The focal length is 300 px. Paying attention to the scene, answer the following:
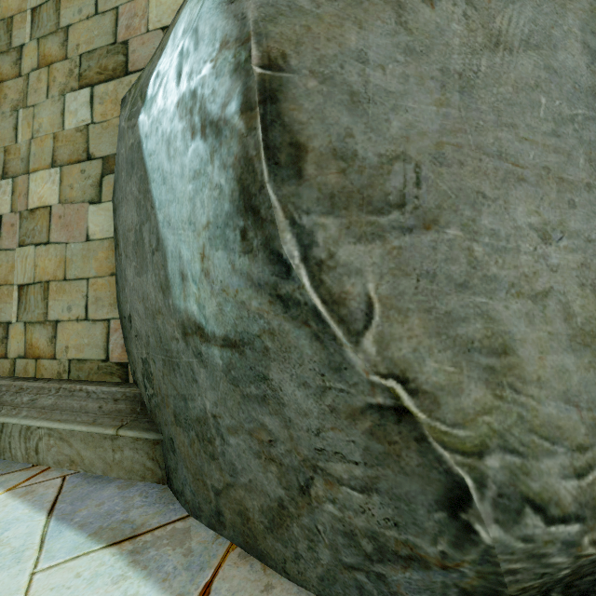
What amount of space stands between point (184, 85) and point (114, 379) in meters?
2.06

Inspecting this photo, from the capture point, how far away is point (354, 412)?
0.86 metres

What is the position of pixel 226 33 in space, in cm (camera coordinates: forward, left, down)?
(96, 23, -86)

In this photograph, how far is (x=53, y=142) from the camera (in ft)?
8.46

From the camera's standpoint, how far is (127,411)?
198cm

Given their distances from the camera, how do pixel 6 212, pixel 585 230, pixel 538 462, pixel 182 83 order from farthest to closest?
pixel 6 212 → pixel 182 83 → pixel 585 230 → pixel 538 462

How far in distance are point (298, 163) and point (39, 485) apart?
2.41 meters

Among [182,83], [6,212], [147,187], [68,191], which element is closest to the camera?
[182,83]

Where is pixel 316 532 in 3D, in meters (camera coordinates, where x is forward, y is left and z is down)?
(1.05, -0.06, 0.83)

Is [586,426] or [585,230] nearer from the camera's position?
[586,426]

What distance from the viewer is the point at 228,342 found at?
1.11 m

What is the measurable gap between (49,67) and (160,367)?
302cm

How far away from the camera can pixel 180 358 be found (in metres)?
1.36

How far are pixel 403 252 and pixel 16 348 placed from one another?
3.25m

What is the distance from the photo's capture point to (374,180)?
875 millimetres

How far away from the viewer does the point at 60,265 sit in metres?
2.47

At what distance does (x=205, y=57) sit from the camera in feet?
3.35

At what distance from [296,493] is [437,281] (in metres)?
0.88

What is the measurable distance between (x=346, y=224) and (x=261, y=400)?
682 mm

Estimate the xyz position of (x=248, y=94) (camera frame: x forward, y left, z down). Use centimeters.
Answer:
(89, 15, -60)

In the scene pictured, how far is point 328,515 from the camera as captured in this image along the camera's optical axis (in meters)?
1.01

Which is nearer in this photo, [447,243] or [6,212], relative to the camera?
[447,243]

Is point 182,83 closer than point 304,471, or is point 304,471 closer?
point 304,471
